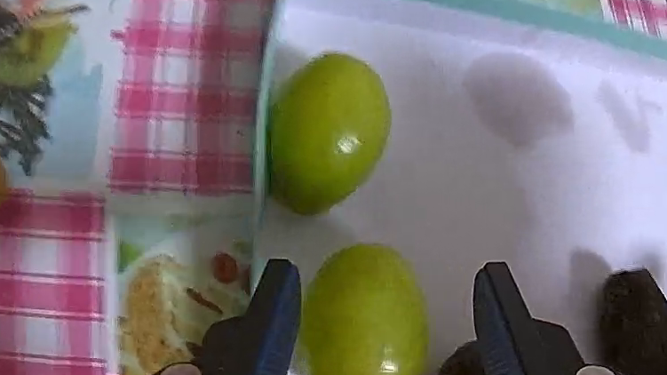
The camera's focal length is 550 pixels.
Suppose a robot drags the tray @ (567, 148) a little to the left. Relative to the image, is that away from the centre or toward the centre? Answer: toward the centre
To bring the tray @ (567, 148) to the middle of the view, should the image content be dragged right or left? Answer: left
